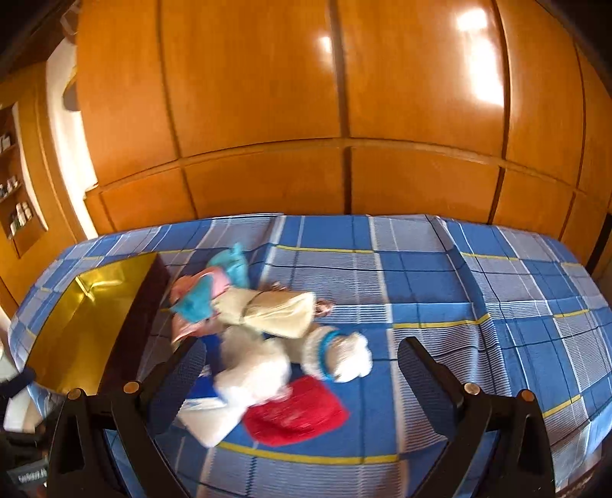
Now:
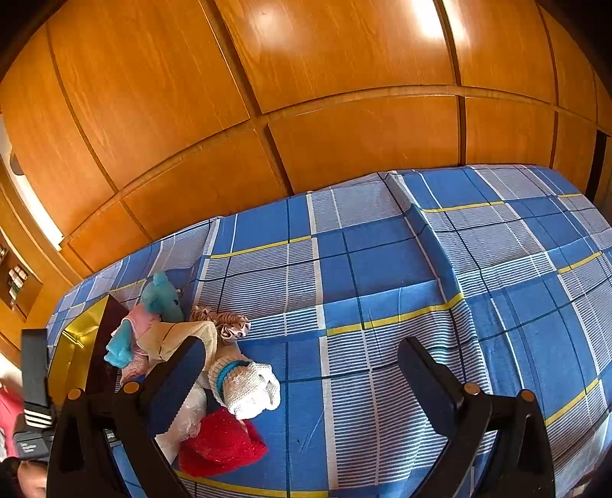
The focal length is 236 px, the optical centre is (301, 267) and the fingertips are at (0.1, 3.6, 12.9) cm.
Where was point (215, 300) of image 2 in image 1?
[285, 283]
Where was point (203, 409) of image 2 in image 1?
[289, 374]
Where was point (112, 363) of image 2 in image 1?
[183, 316]
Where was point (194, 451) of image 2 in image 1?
[265, 419]
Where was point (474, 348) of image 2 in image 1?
[498, 351]
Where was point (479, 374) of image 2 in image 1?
[501, 369]
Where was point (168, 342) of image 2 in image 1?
[258, 306]
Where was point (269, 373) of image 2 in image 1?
[366, 344]
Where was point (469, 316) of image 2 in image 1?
[494, 331]
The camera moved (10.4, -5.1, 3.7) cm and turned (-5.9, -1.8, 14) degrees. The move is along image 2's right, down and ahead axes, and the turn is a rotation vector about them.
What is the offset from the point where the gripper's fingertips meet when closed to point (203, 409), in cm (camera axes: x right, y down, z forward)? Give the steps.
Match in image 1: (289, 374)
Lens distortion: too large to triangulate
Estimated depth ~ 17.3 cm
Right of the camera ~ -9.0 cm
Down from the camera ~ 12.9 cm
Offset = (right, down, depth) - fingertips = (-9.0, 12.9, 17.3) - (0.1, 3.6, 12.9) = (-9.1, 9.3, 4.4) cm
Would closing now pinch that exact spot? no
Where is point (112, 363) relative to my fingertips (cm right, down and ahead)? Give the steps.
Match in image 1: (183, 316)
Lens distortion: too large to triangulate
Estimated depth ~ 17.4 cm
Right of the camera ~ -20.1 cm
Down from the camera ~ 10.2 cm
Offset = (right, down, depth) - fingertips = (-20.1, 10.2, 17.4) - (0.1, 3.6, 12.9) = (-20.2, 6.6, 4.5) cm
Would closing now pinch that exact spot? no
